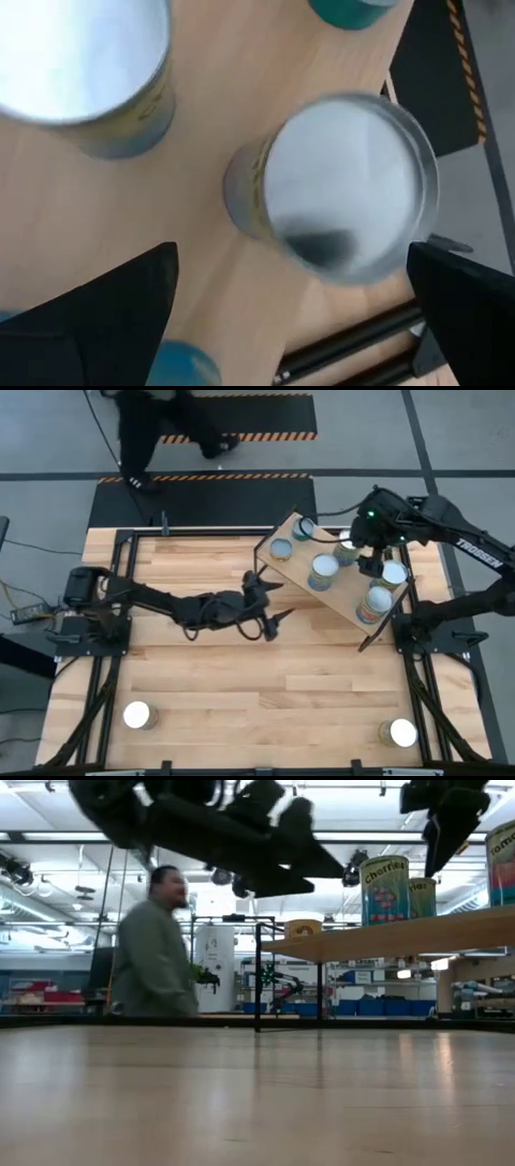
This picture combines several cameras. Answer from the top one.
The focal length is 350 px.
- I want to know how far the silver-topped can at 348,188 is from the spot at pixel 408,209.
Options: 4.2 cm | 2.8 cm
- 2.8 cm
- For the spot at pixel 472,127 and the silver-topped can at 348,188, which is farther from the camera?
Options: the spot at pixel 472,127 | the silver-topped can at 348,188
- the spot at pixel 472,127
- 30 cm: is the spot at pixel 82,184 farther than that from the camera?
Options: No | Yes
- No
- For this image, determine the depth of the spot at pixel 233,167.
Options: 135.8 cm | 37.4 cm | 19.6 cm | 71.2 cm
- 19.6 cm
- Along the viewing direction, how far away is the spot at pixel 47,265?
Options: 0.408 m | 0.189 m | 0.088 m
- 0.189 m
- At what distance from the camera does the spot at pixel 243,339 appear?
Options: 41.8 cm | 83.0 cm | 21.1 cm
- 21.1 cm
